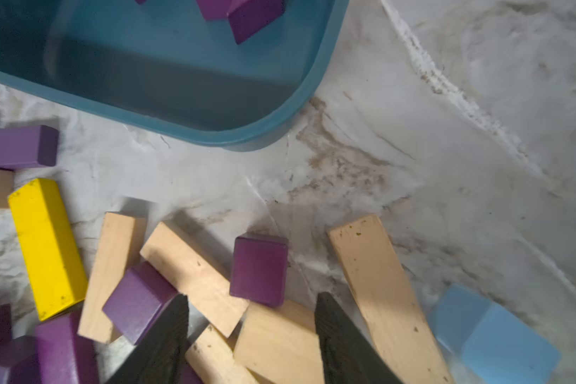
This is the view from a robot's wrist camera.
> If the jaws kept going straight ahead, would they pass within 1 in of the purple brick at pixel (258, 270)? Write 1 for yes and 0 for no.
1
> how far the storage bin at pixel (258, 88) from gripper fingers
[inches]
5.1 in.
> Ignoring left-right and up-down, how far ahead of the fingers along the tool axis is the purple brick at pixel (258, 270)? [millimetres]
30 mm.
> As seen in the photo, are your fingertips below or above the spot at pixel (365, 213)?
Below.
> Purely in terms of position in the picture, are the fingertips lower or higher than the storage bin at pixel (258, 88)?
Lower.
